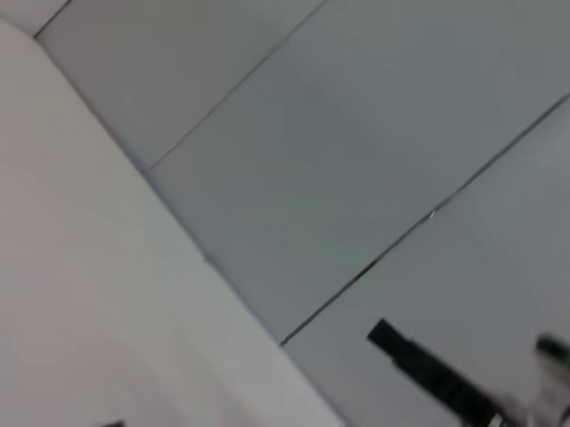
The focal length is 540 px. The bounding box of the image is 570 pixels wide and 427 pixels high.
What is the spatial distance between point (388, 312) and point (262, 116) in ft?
1.20

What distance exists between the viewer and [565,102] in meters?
0.74

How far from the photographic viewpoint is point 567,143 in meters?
0.73

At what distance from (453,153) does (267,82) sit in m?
0.32

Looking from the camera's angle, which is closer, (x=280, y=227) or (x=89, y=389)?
(x=89, y=389)

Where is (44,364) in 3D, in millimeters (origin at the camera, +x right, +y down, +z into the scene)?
(-166, 105, 389)

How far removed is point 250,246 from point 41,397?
508mm

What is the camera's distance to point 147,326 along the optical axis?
0.55m

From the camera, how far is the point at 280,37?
2.911 feet

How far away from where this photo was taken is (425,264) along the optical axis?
2.507ft

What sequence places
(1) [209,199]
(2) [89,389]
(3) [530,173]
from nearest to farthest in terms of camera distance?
(2) [89,389] → (3) [530,173] → (1) [209,199]

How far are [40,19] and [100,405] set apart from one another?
86.7 cm

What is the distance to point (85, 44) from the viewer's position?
1010 mm

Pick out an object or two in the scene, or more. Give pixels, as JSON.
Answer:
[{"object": "dark bar", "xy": [427, 374]}]

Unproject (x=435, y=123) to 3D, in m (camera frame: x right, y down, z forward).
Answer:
(0.226, -0.136, 0.786)

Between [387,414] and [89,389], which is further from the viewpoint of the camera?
[387,414]

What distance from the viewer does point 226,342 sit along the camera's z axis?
2.202ft

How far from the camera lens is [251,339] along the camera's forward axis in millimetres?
746
